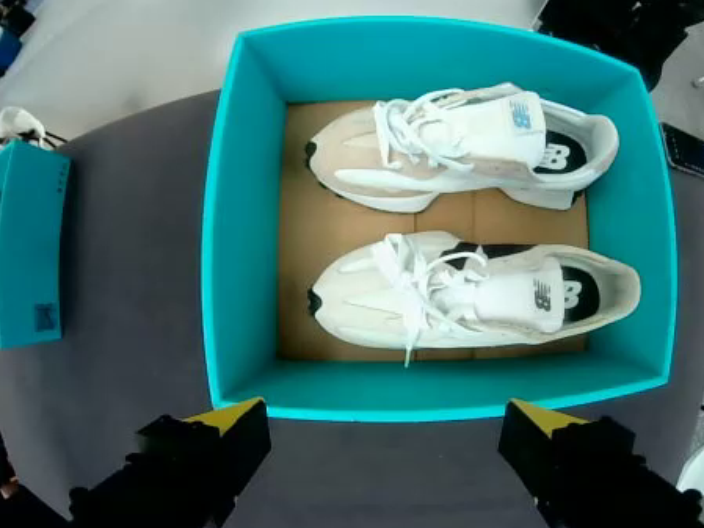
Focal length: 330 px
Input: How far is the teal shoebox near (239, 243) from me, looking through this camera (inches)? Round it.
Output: Approximately 10in.
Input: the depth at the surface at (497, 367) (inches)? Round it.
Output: Approximately 11in.
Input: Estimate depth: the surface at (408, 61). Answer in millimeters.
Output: Approximately 262mm.
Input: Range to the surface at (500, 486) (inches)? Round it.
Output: Approximately 12in.
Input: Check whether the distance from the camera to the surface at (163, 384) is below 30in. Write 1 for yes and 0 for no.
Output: 1
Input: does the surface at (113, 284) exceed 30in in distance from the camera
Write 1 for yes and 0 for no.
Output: 0
